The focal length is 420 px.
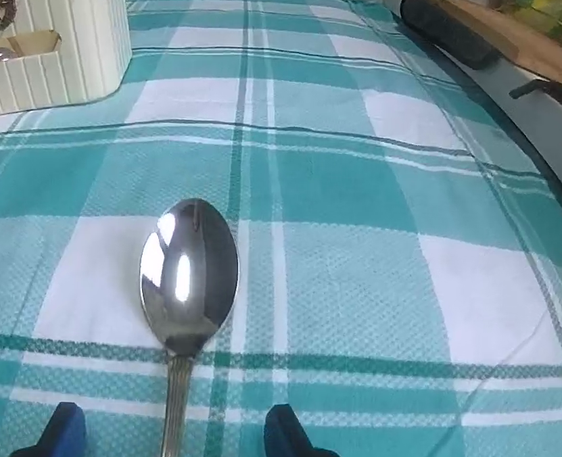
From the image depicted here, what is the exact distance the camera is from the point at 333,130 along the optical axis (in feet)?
0.956

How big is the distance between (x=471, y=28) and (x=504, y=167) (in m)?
0.205

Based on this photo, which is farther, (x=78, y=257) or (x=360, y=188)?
(x=360, y=188)

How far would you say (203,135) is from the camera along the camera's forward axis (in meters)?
0.266

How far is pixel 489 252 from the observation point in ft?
0.724

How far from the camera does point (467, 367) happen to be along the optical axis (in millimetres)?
164

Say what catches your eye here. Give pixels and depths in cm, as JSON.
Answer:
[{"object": "holder", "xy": [37, 35], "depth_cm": 24.7}, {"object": "spoon", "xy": [173, 414], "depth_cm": 12.9}]

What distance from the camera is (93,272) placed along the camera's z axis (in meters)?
0.173

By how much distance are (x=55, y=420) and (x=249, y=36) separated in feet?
1.452

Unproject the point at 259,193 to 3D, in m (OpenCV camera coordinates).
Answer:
(-0.011, -0.019, 0.228)

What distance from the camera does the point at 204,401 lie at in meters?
0.137

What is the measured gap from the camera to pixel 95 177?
224mm

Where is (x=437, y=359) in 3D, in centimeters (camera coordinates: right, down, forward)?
(7.0, 5.2, 16.5)

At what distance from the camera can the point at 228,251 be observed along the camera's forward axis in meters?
0.169

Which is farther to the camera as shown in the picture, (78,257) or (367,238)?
(367,238)

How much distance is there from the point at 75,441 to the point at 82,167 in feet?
0.587

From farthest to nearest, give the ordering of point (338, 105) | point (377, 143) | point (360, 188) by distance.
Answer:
point (338, 105), point (377, 143), point (360, 188)

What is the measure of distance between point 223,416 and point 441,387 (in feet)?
0.298
